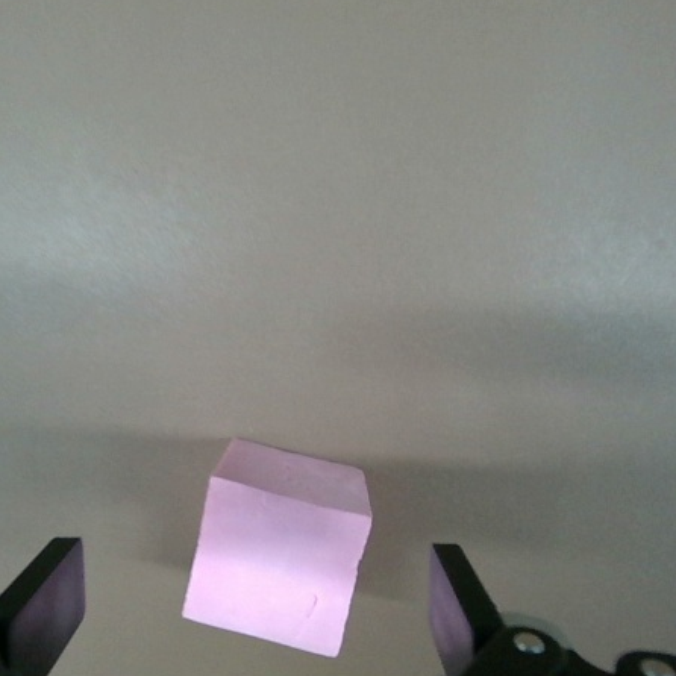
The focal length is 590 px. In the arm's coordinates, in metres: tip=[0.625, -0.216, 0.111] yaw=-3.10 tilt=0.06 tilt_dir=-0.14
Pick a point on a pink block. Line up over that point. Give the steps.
Pink block: at (284, 532)
Spot straight below the gripper: (277, 500)
Error right in the image ≈ 0.002 m
Error up in the image ≈ -0.013 m
Image right, in the arm's axes = (cos(yaw), sin(yaw)) = (cos(-3.10), sin(-3.10)) = (-0.999, -0.042)
Image up, in the arm's axes = (-sin(yaw), cos(yaw)) = (0.042, -0.999)
Move = error right × image right + error up × image up = 0.002 × (-0.999, -0.042) + (-0.013) × (0.042, -0.999) = (-0.003, 0.013) m
New position = tip + move = (0.625, -0.216) + (-0.003, 0.013) = (0.622, -0.203) m
Length of the move = √((-0.003)² + 0.013²) = 0.013 m
Lined up to begin with (within 0.02 m)? 0.013 < 0.02, so yes
